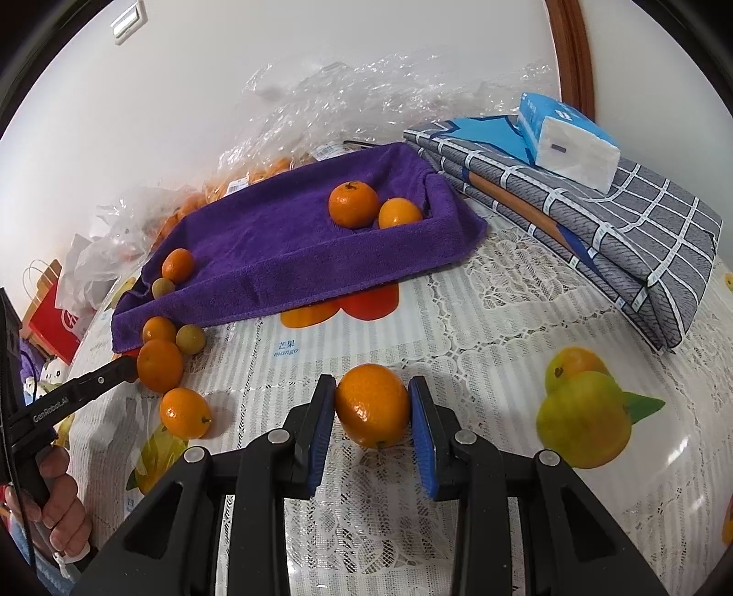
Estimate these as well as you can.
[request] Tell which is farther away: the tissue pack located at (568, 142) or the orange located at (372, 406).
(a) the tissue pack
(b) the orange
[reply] a
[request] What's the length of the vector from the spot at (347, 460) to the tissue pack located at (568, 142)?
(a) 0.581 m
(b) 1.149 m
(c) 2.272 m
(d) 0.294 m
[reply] d
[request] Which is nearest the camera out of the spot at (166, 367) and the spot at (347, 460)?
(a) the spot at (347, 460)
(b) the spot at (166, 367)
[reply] a
